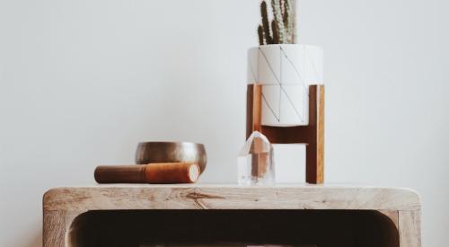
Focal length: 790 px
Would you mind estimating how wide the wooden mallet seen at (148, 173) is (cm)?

Probably around 2.7 cm.

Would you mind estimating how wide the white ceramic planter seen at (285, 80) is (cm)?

Probably around 11.0 cm.

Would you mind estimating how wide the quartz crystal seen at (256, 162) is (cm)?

Probably around 5.3 cm.

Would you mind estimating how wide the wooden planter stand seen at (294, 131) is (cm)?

Probably around 10.5 cm.

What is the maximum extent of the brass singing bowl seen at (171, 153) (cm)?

10.8 cm or so.

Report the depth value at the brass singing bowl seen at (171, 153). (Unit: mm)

Around 1205 mm.

